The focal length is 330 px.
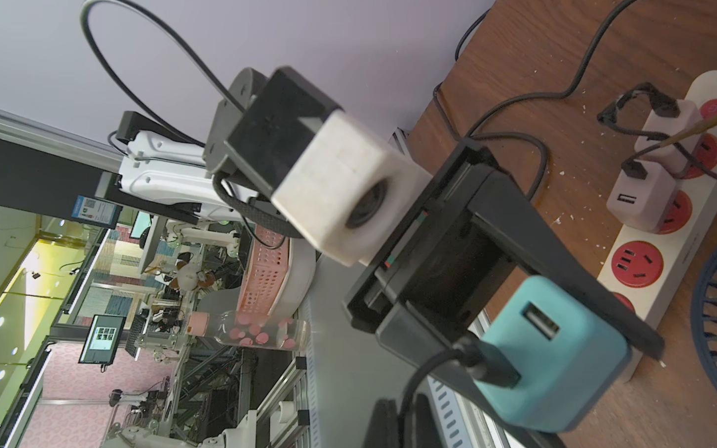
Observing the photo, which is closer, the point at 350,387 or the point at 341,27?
the point at 341,27

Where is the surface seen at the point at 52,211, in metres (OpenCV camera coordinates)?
(-0.641, -0.024, 0.771)

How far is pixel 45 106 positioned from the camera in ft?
1.959

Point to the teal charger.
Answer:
(555, 364)

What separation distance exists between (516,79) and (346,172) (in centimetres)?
44.2

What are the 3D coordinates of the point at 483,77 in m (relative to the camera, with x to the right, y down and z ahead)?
(0.196, -0.213, 0.505)

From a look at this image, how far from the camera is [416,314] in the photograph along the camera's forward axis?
13.3 centimetres

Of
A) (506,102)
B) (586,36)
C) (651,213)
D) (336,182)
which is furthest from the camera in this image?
(506,102)

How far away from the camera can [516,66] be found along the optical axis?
0.448m

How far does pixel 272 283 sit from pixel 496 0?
0.724m

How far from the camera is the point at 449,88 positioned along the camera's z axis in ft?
1.882

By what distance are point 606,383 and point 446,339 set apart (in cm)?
5.4

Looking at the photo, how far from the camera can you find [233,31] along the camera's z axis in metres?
0.545

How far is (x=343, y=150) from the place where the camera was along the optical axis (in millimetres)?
99

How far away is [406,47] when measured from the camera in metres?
0.584

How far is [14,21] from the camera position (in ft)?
1.688

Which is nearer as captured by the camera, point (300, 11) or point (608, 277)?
point (608, 277)
